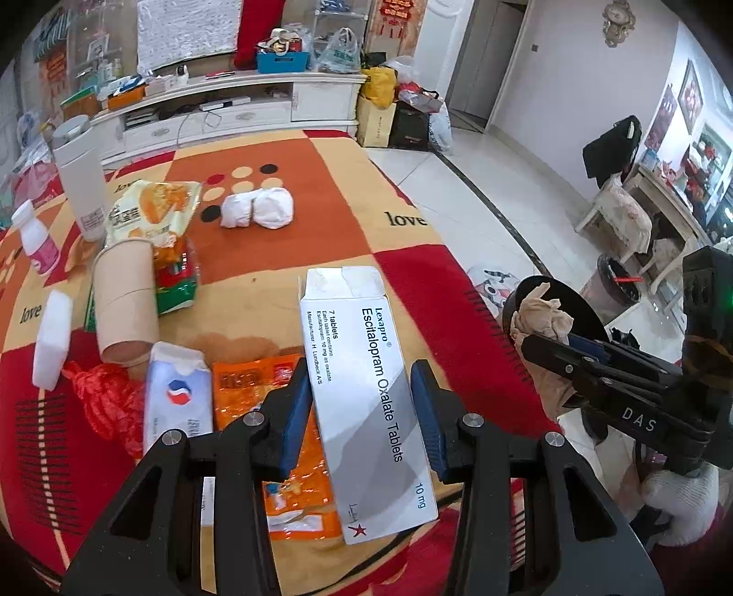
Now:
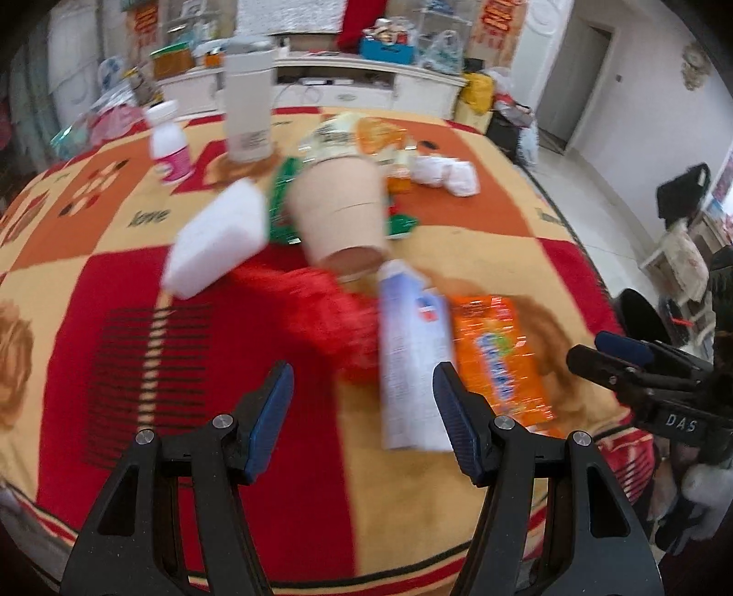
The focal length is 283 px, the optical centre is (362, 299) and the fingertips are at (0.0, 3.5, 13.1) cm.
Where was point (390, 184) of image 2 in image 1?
[162, 257]
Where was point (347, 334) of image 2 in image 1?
[114, 425]
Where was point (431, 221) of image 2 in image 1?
[232, 272]
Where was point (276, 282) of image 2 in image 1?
[73, 382]
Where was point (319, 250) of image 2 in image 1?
[99, 345]
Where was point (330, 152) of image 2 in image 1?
[118, 235]
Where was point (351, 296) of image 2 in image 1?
[117, 390]
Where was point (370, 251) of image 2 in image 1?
[130, 343]
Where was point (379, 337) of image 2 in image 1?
[143, 423]
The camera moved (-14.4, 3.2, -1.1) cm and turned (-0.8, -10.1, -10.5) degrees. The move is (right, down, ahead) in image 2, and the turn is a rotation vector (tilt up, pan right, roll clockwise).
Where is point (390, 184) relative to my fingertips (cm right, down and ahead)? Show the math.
In image 1: (162, 257)
Lens distortion: too large to triangulate
Depth by eye ≈ 22.7 cm
Right of the camera ≈ 2.3 cm
Down from the camera ≈ -9.8 cm
Offset = (right, down, depth) − fingertips = (2.3, -9.8, 22.7) − (0.0, 3.5, 13.1) = (2.3, -13.3, 9.6) cm
Would the fingertips close on that exact spot? no
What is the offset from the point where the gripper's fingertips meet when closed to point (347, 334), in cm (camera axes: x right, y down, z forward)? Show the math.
In image 1: (114, 425)
Lens distortion: too large to triangulate
Depth by eye ≈ 15.5 cm
Right of the camera = (x − centre x) × depth ÷ focal length = (347 − 362) × 15.5 ÷ 283 = -0.8 cm
Down from the camera = (y − centre y) × depth ÷ focal length = (334 − 299) × 15.5 ÷ 283 = 1.9 cm
Offset = (right, down, depth) − fingertips = (-0.8, 1.9, 15.5) − (0.0, 3.5, 13.1) = (-0.8, -1.6, 2.4) cm
Would the fingertips close on that exact spot? no
